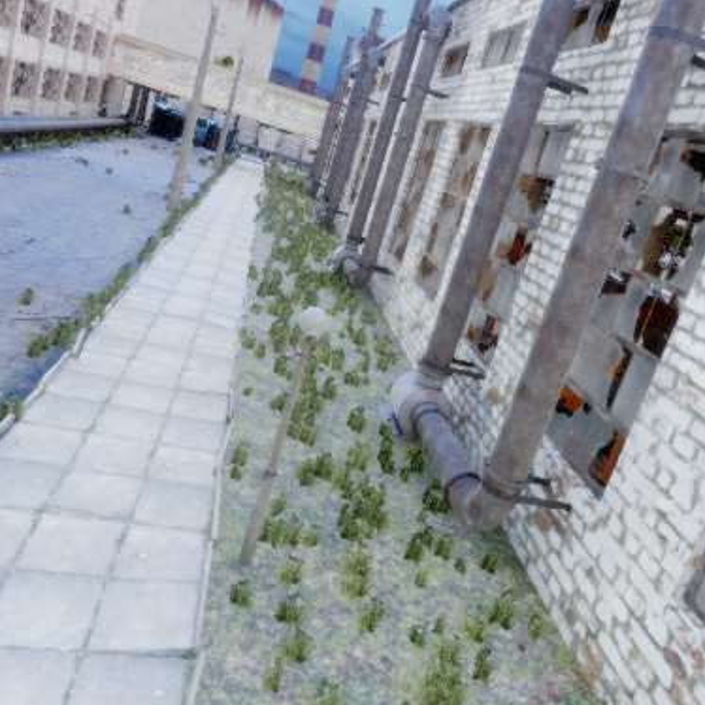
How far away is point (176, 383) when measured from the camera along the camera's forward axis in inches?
480

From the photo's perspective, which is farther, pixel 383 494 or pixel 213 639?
pixel 383 494

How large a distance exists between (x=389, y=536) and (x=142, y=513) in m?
3.51

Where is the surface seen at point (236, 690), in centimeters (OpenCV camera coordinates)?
(-111, 331, 644)

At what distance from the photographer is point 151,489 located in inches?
355

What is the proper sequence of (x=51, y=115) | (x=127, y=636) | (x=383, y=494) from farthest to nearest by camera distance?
1. (x=51, y=115)
2. (x=383, y=494)
3. (x=127, y=636)

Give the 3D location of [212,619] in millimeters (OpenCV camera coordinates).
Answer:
(-1515, 2917, 7172)

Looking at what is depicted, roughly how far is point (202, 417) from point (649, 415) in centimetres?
746

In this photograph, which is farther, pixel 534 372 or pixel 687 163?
pixel 687 163

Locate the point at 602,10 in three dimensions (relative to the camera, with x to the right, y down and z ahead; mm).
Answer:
(7349, -10072, 16297)

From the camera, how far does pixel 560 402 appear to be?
15139 millimetres

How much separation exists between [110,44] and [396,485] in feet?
171

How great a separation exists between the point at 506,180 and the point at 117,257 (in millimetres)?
12771

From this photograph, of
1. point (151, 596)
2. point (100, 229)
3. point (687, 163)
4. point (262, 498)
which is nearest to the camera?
point (151, 596)

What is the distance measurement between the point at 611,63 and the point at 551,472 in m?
7.03

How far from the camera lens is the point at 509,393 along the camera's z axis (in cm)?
1108

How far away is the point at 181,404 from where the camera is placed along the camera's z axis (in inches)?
452

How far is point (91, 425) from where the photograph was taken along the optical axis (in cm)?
1010

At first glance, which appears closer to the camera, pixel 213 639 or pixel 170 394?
pixel 213 639

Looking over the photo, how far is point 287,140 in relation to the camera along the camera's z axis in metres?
76.7

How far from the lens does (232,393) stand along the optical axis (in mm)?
12137

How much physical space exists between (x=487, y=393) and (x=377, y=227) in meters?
10.1

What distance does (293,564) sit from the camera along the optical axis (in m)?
7.85
